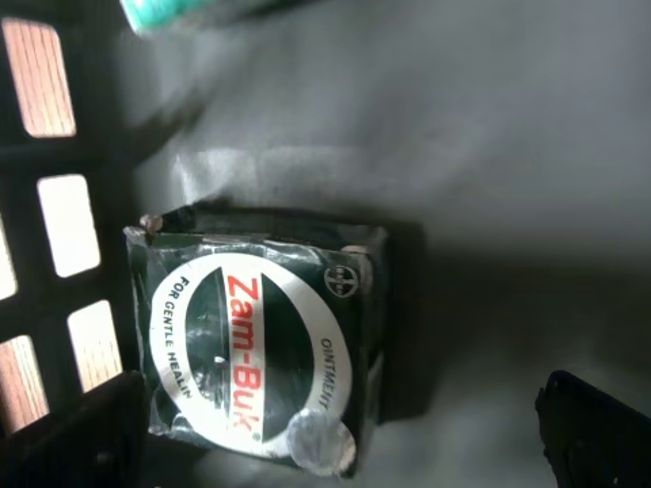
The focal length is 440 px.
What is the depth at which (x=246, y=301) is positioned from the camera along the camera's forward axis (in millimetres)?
103

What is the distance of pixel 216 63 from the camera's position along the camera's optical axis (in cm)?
11.5

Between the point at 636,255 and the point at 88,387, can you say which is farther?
the point at 88,387

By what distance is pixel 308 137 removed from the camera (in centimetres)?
11.3

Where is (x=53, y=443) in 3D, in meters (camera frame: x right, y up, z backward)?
(-0.043, -0.032, -0.071)

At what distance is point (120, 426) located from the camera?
8.9 cm

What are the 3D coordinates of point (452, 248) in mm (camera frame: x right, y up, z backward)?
(32, -1, -109)

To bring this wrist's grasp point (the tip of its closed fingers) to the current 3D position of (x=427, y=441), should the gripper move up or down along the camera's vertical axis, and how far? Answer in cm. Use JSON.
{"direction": "down", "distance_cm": 2.3}

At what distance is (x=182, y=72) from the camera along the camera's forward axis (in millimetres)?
119

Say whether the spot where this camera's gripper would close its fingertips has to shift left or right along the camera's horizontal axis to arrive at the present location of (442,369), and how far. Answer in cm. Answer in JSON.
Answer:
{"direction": "right", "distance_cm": 3.0}

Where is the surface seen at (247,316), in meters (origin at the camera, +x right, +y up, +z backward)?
(-0.018, -0.017, -0.104)

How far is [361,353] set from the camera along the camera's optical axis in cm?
9.8

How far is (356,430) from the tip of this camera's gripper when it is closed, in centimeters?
1.4

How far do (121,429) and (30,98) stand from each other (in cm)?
7.8

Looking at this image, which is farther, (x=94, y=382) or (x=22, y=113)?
(x=94, y=382)

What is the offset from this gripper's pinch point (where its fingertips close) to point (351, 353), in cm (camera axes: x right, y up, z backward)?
(0.4, 1.0, -0.3)

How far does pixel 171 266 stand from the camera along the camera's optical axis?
0.108m

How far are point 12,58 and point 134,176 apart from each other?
0.127ft

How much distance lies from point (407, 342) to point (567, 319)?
4.0 centimetres

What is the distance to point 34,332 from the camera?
10.9cm

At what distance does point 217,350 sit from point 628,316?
0.099 m

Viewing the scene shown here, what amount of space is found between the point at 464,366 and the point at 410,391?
0.68 inches

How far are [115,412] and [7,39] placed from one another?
0.084 metres

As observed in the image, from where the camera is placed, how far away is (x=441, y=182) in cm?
10.6
